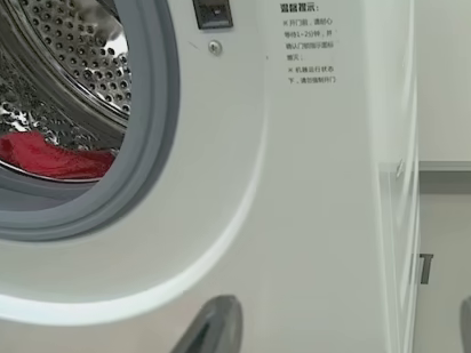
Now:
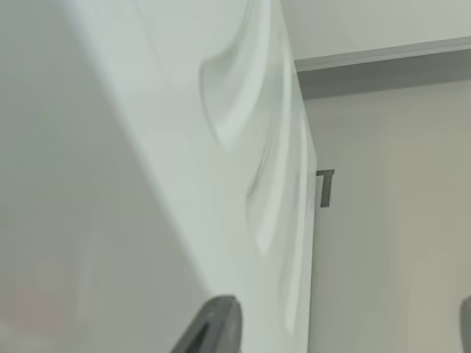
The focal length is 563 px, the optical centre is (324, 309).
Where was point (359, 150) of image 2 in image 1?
[456, 240]
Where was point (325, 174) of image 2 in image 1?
[425, 257]
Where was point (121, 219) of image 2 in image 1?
[348, 267]
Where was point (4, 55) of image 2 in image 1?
[323, 160]
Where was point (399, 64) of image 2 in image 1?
out of view
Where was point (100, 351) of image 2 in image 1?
out of view
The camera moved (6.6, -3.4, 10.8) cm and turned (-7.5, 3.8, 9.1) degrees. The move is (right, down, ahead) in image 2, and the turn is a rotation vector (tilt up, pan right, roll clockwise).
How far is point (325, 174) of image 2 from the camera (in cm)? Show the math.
Same point in image 1: (425, 257)
Lens distortion: small
Without the rotation = (425, 257) rotated by (7.5, -3.8, -9.1) degrees = (373, 170)
Parallax in x = 373 - 325 = 48 px
Pixels from centre = 373 - 324 = 49 px
Depth = (focal length * move right - pixels from centre * move ahead) / parallax = (563 * 6.6 - 49 * 10.8) / 48 = (3715.8 - 529.2) / 48 = 3186.6 / 48 = 66.4 cm
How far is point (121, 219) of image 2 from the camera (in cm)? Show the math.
Same point in image 1: (348, 267)
Lens distortion: small
Without the rotation = (348, 267) rotated by (7.5, -3.8, -9.1) degrees = (298, 192)
Parallax in x = 298 - 121 = 177 px
Pixels from centre = 298 - 324 = -26 px
Depth = (focal length * move right - pixels from centre * move ahead) / parallax = (563 * 6.6 - (-26) * 10.8) / 177 = (3715.8 - (-280.8)) / 177 = 3996.6 / 177 = 22.6 cm
